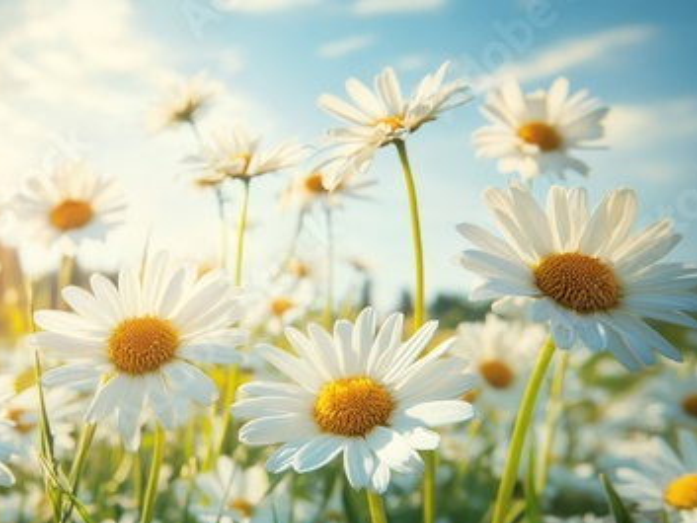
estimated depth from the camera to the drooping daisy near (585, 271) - 0.264 m
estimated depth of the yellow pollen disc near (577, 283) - 0.262 m
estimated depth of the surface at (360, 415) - 0.262 m
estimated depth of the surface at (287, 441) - 0.261 m
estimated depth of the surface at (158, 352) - 0.272 m
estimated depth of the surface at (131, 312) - 0.279 m
